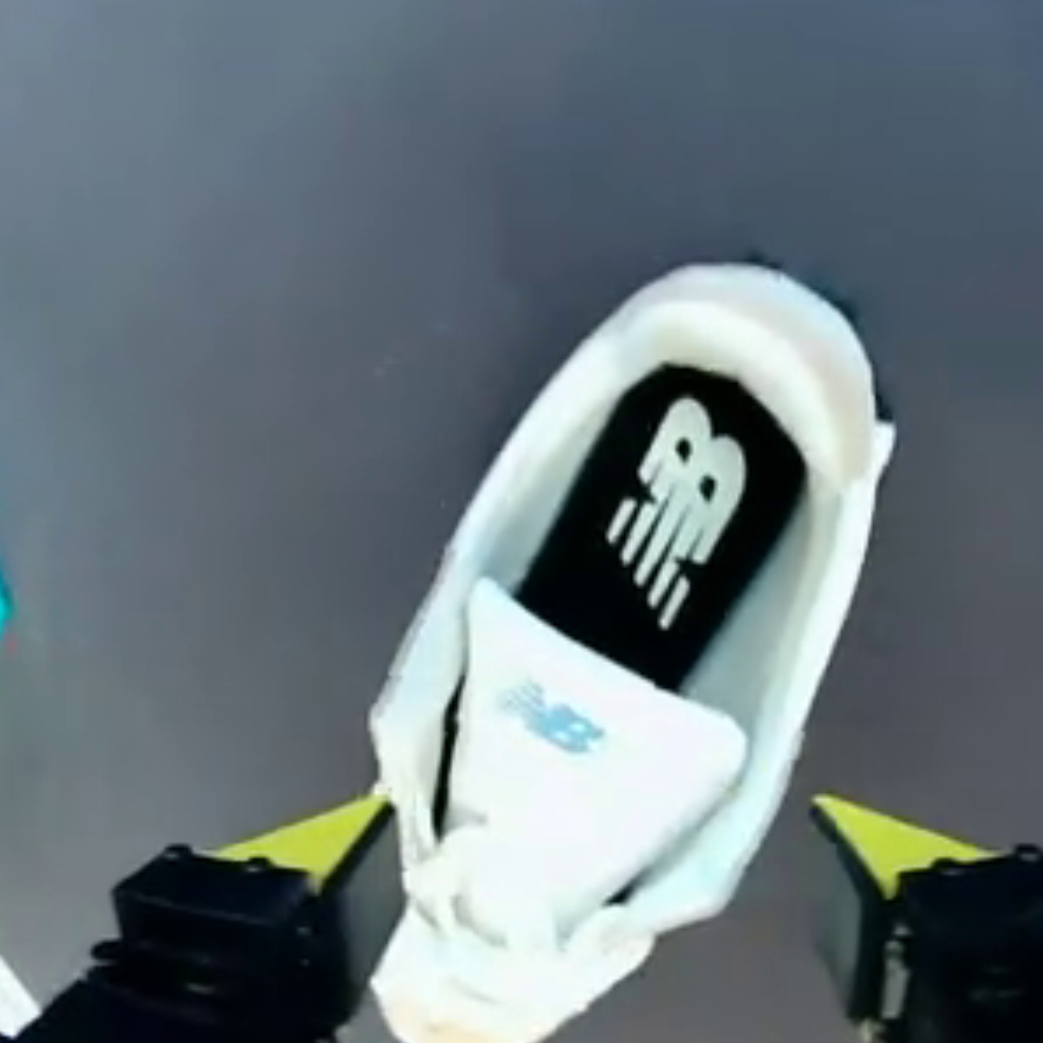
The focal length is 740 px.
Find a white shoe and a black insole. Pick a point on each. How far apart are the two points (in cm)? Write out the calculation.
White shoe: pixel (624, 631), depth ≈ 21.0 cm
Black insole: pixel (677, 509), depth ≈ 20.5 cm
Gap in the image plane ≈ 3.8 cm
Depth gap = 21.0 − 20.5 = 0.5 cm
Straight-line distance = √(gap in the image plane² + depth gap²) = √(3.8² + 0.5²) = 3.8 cm
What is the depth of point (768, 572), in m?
0.193
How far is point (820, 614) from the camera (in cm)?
15.5
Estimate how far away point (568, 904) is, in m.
0.163
